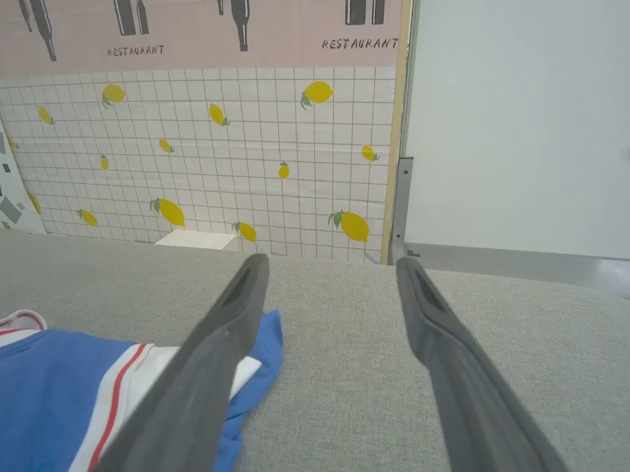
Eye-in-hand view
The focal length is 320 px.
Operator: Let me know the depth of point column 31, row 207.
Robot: Roughly 119.0 centimetres from the viewpoint.
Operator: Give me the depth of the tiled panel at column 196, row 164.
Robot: Approximately 96.6 centimetres.
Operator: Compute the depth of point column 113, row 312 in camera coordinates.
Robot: 33.4 centimetres from the camera.
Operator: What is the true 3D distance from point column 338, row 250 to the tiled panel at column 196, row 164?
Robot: About 49.3 centimetres.
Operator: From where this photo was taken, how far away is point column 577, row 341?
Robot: Around 28.8 centimetres.
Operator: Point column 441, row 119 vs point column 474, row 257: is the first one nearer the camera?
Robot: Yes
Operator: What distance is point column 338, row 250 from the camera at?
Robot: That's 98.0 centimetres.
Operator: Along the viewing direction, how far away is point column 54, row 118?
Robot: About 99.9 centimetres.
